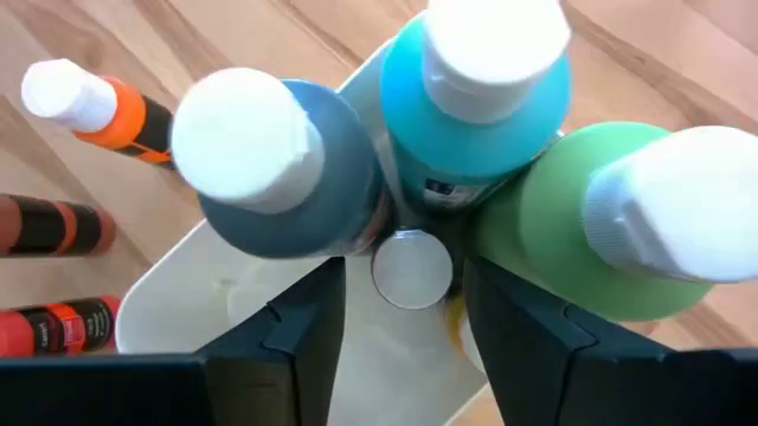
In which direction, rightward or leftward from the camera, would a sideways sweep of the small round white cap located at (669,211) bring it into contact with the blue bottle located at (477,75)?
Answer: leftward
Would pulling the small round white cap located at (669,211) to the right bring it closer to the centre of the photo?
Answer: no
